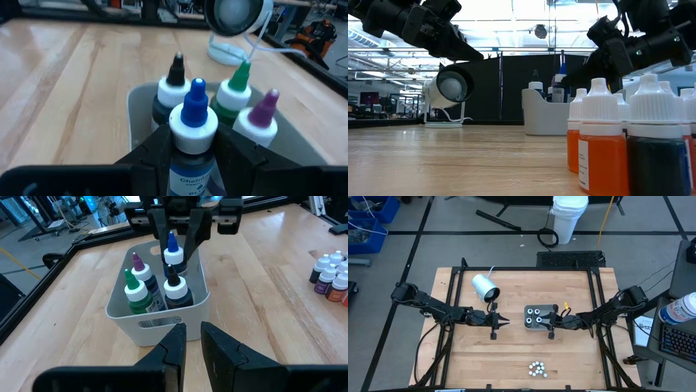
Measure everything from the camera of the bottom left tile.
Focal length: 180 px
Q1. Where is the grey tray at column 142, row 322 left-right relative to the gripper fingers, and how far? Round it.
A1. Left 5 centimeters.

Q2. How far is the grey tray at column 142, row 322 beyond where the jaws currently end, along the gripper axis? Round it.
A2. 11 centimeters.

